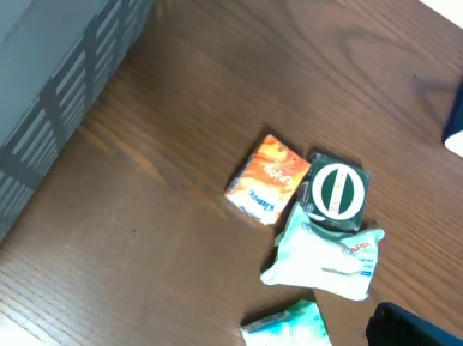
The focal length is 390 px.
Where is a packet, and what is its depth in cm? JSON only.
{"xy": [326, 259], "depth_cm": 36.5}
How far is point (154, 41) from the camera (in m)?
0.401
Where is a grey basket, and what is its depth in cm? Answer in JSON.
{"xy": [31, 90], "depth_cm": 10.9}
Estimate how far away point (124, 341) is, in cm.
35.9
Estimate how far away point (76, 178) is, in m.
0.370
